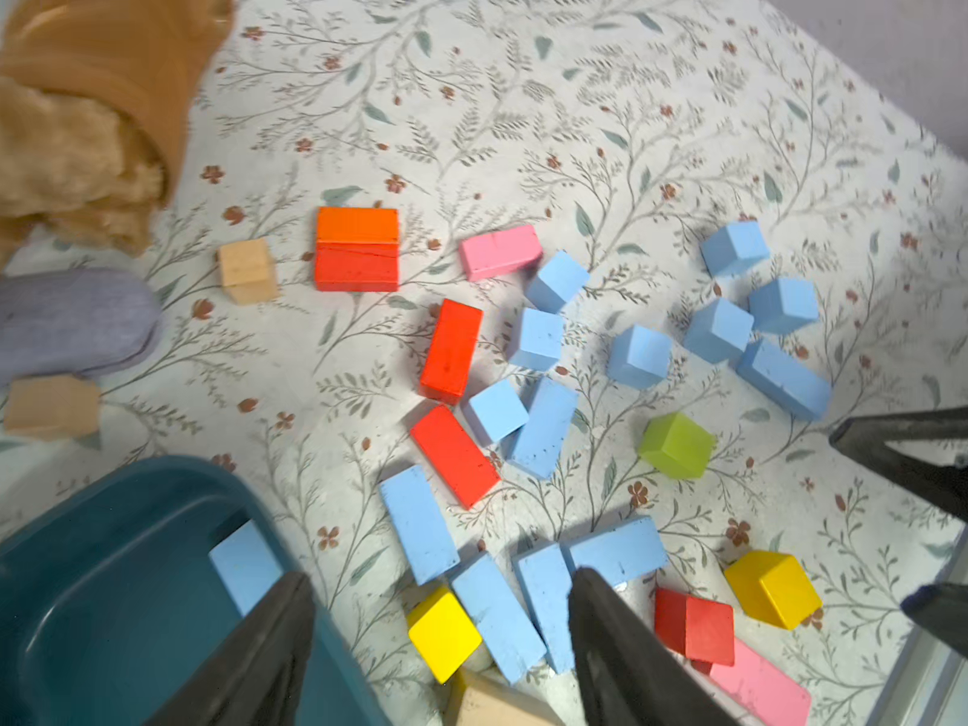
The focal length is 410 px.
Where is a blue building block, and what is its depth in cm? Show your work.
Position in the image: (545, 427)
Edge pixels: (526, 472), (565, 386)
Apparent size = sqrt((565 - 526)**2 + (472 - 386)**2) = 94 px
True size ~ 6.2 cm
Distance from the camera = focal length * true size / apparent size = 410 * 6.2 / 94 = 27.0 cm
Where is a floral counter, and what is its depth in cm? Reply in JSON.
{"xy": [651, 126], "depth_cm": 37.7}
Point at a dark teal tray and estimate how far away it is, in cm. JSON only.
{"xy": [86, 565], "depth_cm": 22.4}
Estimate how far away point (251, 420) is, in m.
0.261
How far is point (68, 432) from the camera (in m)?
0.231
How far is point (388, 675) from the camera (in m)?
0.229
